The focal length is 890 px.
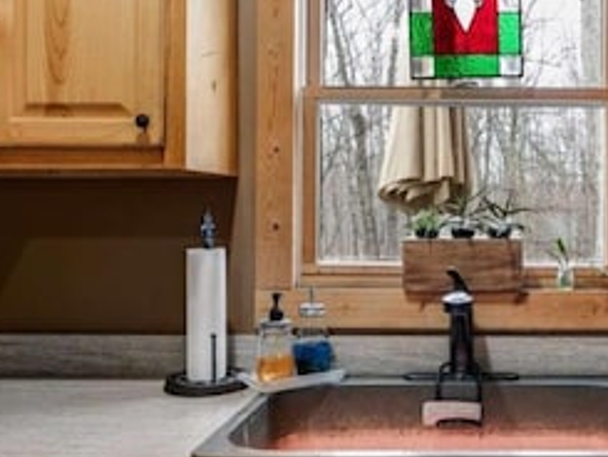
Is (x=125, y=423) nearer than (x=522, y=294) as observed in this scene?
Yes

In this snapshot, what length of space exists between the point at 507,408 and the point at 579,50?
0.89 metres

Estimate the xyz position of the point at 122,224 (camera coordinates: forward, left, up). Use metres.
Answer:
(2.20, 0.41, 0.01)

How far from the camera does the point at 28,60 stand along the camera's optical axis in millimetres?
1826

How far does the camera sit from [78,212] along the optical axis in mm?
2217

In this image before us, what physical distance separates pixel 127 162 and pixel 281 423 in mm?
636

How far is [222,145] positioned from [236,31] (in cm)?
30

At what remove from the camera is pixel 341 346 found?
2.09 metres

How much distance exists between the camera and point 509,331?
203 centimetres

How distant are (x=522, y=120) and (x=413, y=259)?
18.0 inches

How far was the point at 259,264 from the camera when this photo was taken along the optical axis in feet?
6.96

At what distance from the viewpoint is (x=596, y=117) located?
212 centimetres

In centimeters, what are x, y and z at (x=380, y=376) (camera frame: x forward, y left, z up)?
(206, -18, -34)

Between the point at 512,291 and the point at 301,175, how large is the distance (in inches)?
23.0

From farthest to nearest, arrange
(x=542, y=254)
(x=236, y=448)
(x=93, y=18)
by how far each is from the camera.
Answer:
(x=542, y=254) > (x=93, y=18) > (x=236, y=448)

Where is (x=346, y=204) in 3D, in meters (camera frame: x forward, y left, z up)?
(2.25, -0.11, 0.06)

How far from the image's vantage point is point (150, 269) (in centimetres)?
219

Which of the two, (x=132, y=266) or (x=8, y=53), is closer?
(x=8, y=53)

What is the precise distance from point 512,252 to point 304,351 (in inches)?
20.6

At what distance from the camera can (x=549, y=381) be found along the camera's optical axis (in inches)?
77.4

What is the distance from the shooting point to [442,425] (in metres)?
1.98

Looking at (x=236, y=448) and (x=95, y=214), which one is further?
(x=95, y=214)

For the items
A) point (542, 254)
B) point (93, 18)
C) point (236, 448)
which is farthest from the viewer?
point (542, 254)
